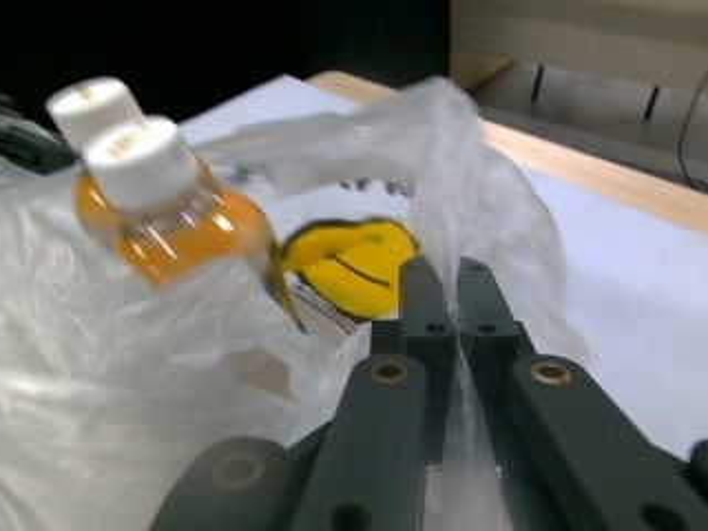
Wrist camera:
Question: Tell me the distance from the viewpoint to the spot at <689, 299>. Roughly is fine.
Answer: The depth is 0.3 metres.

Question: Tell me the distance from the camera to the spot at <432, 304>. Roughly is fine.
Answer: The spot at <432, 304> sits about 0.1 metres away.

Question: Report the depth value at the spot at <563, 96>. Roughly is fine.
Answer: It's roughly 1.8 metres from the lens.

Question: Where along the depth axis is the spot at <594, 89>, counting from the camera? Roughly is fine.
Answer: 1.8 metres, roughly.

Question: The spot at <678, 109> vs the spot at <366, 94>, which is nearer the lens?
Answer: Going with the spot at <366, 94>.

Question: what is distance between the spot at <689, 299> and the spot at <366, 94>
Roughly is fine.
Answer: The distance is about 0.4 metres.

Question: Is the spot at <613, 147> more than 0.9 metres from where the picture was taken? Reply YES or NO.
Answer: YES.

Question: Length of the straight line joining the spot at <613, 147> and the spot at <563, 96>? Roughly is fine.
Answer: I get 0.4 metres.

